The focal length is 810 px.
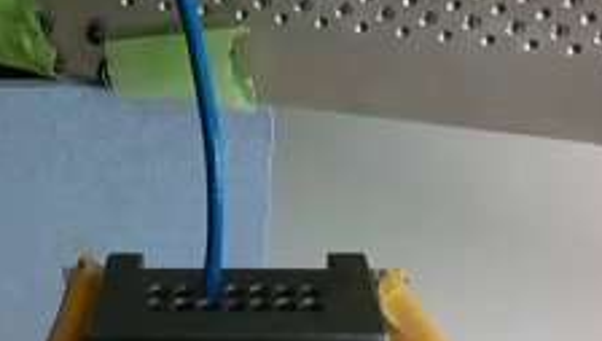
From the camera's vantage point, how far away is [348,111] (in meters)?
0.46

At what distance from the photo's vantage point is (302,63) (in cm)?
43.5

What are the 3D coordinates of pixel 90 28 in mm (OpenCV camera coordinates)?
(-114, -77, 430)

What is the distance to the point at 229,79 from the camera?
0.42 metres

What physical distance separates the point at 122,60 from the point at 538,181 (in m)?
0.67

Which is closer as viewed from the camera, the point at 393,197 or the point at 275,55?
the point at 275,55

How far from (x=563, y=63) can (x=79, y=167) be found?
0.29m

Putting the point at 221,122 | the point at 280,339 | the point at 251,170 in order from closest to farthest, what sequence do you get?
the point at 280,339 < the point at 221,122 < the point at 251,170

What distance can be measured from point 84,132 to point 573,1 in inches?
11.18

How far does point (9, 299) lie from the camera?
1.984ft

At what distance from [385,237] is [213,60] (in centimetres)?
55.7

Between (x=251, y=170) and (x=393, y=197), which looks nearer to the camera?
(x=251, y=170)

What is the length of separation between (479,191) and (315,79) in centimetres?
57.1

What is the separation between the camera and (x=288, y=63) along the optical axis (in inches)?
17.16

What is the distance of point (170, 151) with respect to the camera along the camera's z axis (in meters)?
0.51

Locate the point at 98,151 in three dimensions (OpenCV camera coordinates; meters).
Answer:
(-0.129, -0.012, 0.505)

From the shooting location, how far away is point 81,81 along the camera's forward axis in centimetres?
47.0

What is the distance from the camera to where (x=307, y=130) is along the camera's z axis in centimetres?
101.3

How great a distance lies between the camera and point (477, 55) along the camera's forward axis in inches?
16.31

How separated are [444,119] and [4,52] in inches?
10.06

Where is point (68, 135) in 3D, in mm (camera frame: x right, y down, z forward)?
(-145, -22, 493)

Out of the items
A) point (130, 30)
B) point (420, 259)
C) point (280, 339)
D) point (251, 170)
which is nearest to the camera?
point (280, 339)

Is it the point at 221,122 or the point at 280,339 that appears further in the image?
the point at 221,122
